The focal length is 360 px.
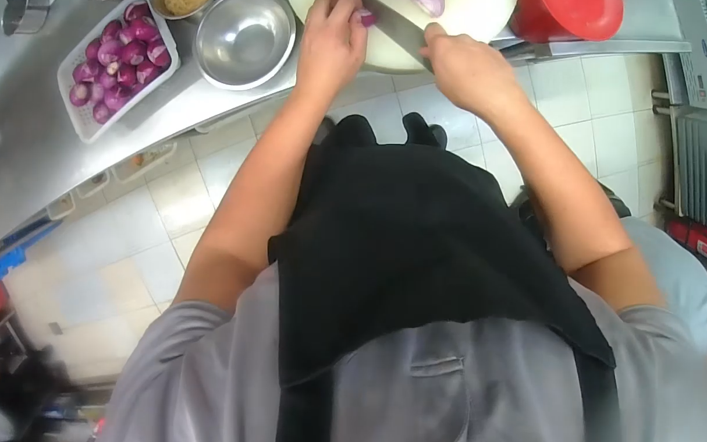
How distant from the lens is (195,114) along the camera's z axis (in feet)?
2.024

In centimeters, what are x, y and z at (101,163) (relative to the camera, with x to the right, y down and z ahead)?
(-57.0, -13.5, 65.2)

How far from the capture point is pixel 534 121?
0.321 metres

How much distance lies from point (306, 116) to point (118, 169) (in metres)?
1.183

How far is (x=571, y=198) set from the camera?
1.055 feet

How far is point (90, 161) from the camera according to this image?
2.149 feet

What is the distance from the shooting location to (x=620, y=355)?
170mm

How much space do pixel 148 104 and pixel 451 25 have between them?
0.579 meters

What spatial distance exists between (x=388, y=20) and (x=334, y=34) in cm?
8.6

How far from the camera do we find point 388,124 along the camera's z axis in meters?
1.355

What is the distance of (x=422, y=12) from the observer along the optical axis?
44.5 cm

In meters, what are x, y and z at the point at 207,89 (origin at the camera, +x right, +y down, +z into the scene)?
(-0.276, -0.246, 0.598)

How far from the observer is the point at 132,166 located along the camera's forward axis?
4.007 ft

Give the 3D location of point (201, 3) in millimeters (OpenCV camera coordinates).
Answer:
(-257, -359, 473)

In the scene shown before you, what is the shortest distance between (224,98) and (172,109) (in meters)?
0.122

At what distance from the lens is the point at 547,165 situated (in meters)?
0.321
